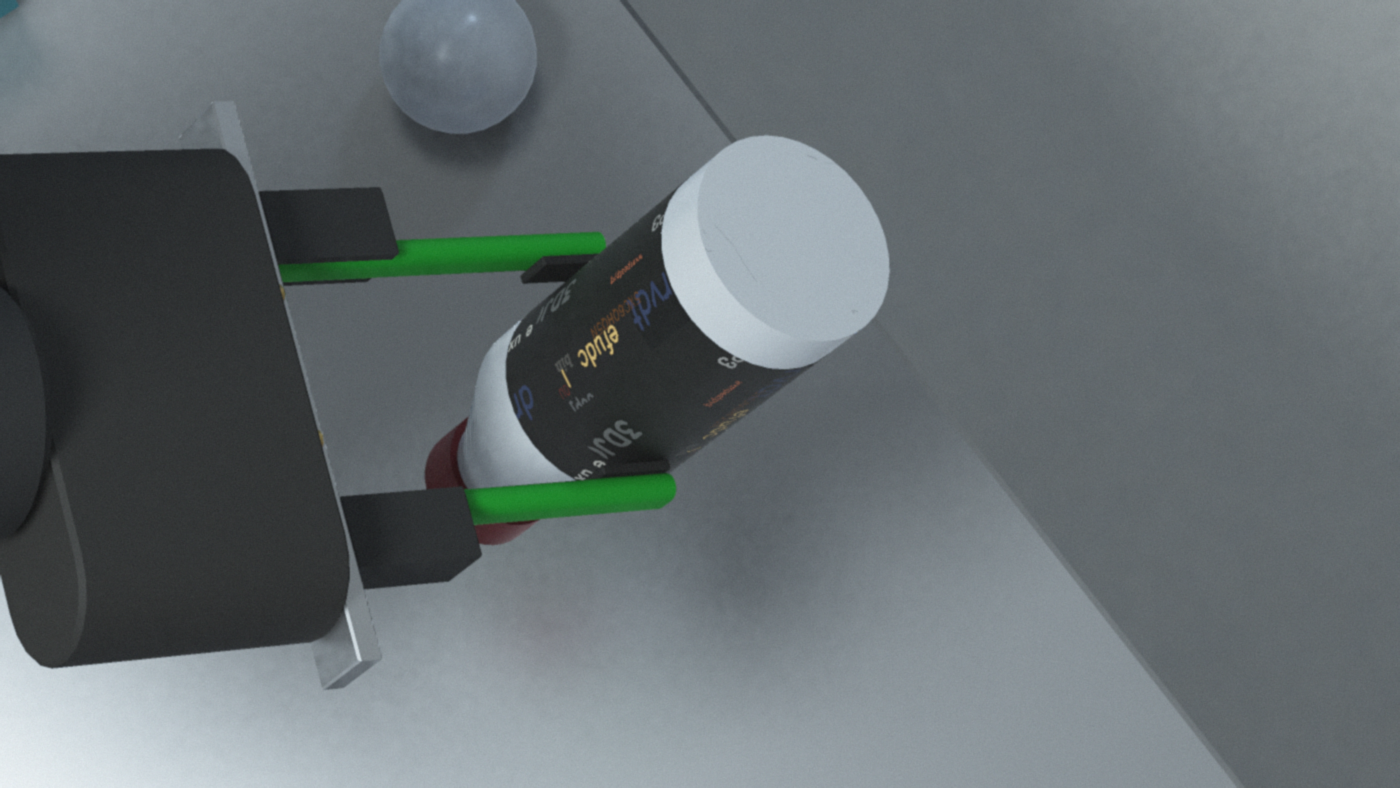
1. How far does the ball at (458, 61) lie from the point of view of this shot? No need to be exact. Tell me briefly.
The ball at (458, 61) sits 1184 mm from the camera.
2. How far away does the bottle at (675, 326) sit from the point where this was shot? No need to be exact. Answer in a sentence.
The image puts the bottle at (675, 326) at a depth of 957 mm.
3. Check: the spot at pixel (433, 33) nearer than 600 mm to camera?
no
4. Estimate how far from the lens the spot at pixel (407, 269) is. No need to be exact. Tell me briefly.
The spot at pixel (407, 269) sits 989 mm from the camera.
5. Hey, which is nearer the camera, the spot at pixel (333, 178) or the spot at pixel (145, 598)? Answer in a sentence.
Between the spot at pixel (333, 178) and the spot at pixel (145, 598), the one closer to the camera is the spot at pixel (145, 598).
